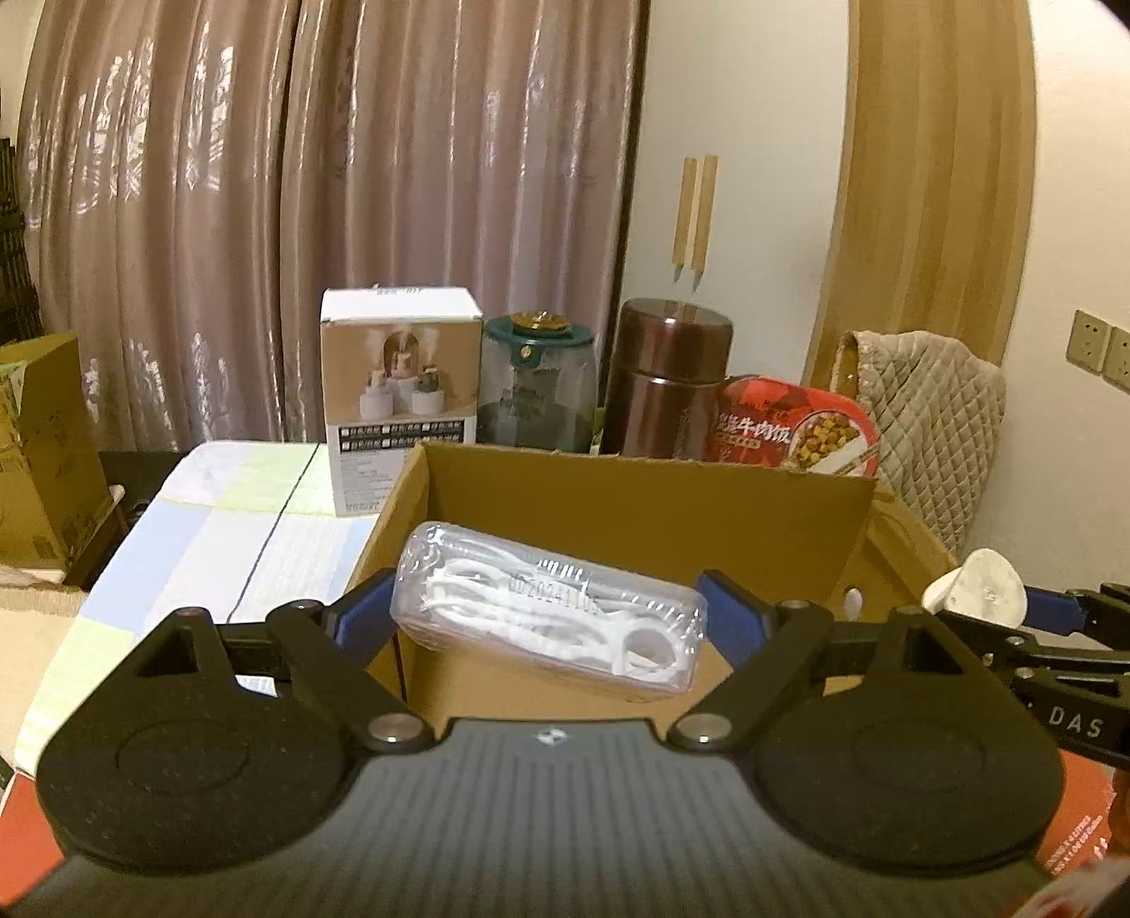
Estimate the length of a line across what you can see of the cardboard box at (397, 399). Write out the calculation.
Physical size ≈ 12.8 cm
Edge pixels: (324, 402), (477, 397)
Size in the image = √((477 − 324)² + (402 − 397)²) = 153 px
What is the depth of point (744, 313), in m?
0.77
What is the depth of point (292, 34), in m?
0.87
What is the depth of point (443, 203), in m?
1.17
